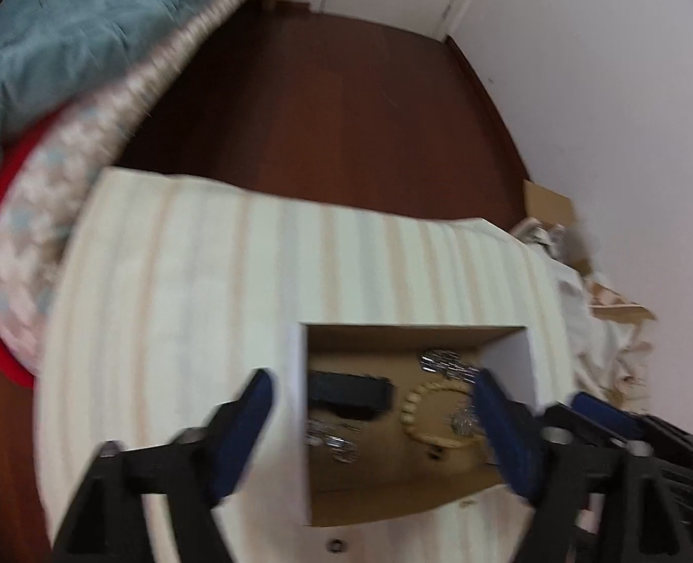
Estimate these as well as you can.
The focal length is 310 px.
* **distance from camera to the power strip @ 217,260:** Power strip not found.
* **measured depth of pixel 304,49:** 121.5 centimeters.
* **distance from camera to the open cardboard box @ 296,358:** 17.1 centimeters.
* **pixel 207,92 depth (from camera):** 95.1 centimeters.
* **real distance the striped cloth-covered table @ 175,273 to pixel 549,215:** 93.1 centimeters.
